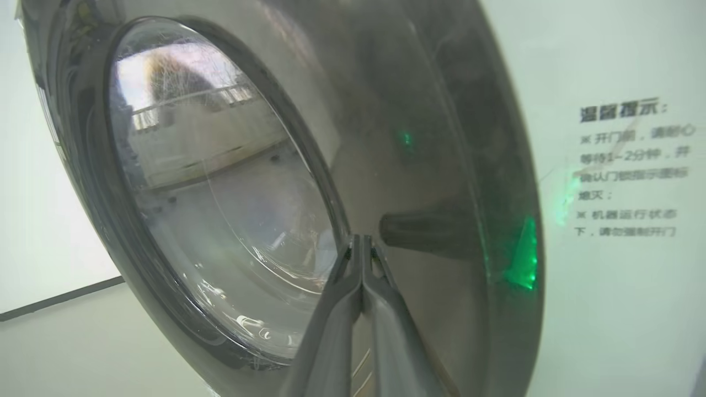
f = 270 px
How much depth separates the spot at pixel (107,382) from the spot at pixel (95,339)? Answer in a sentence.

The extra depth of the spot at pixel (95,339) over the spot at pixel (107,382) is 17.2 centimeters.

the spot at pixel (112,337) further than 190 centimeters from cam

No.

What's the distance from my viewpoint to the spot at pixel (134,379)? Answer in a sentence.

The distance between the lens and the spot at pixel (134,379) is 65.9 centimeters.

